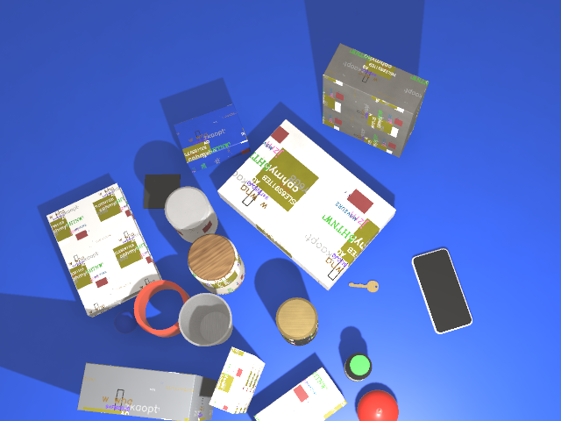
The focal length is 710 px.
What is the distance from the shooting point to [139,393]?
994 millimetres

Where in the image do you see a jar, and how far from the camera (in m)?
(216, 264), 1.116 m

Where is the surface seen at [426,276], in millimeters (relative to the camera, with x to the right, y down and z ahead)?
(255, 116, 1223)

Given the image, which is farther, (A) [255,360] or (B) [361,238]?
(B) [361,238]

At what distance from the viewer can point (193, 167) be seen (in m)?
1.286

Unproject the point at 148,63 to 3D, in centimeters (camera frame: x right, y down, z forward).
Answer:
(-25.3, -28.2, 137.2)

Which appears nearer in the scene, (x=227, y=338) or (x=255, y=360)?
(x=255, y=360)

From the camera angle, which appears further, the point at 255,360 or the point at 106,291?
the point at 106,291

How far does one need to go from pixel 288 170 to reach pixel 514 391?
0.539m

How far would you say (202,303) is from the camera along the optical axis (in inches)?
46.19

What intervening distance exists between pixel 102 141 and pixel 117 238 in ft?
0.654

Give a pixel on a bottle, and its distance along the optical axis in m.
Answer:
[358,367], 1.091 m

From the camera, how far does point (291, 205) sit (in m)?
1.236

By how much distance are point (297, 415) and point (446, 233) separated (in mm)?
412

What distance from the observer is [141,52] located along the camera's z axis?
4.526 ft

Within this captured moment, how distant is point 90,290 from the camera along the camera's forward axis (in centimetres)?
123.0

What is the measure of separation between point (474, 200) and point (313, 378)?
435 millimetres

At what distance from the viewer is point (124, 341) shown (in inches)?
48.47

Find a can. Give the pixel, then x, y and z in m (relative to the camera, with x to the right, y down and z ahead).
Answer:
[190, 213], at (-0.148, 0.005, 1.171)

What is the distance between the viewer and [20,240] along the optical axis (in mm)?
1290
